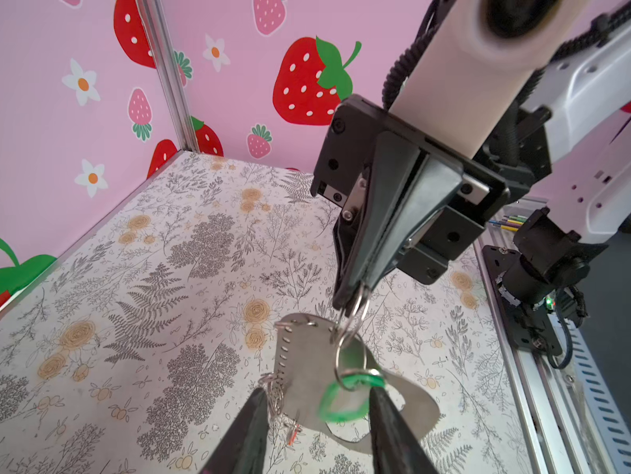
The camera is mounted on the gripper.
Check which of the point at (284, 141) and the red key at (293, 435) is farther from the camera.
the point at (284, 141)
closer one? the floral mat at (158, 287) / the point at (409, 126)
the point at (409, 126)
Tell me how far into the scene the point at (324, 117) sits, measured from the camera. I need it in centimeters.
64 centimeters
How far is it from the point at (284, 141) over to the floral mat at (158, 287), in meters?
0.45 meters
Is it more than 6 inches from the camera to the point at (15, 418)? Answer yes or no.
yes
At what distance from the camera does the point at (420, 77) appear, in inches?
5 inches
